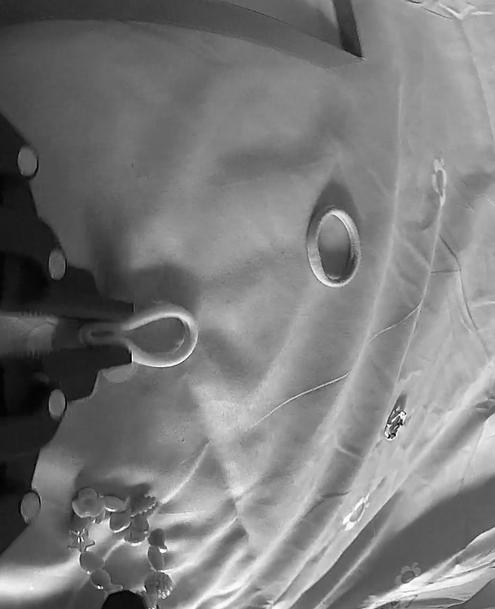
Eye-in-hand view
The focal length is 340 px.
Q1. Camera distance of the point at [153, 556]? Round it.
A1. 5 inches

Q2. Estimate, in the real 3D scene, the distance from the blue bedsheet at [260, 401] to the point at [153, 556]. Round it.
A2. 4 inches

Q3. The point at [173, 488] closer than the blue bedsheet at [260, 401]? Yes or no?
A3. yes

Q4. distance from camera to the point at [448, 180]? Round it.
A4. 11 inches

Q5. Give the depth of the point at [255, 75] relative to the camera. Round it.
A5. 5 inches

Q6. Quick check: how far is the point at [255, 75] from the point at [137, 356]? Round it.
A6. 6 inches

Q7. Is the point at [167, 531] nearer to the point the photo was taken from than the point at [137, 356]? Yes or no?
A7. no

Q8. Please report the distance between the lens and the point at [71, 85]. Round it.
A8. 3 inches

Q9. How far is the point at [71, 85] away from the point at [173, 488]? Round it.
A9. 7 inches

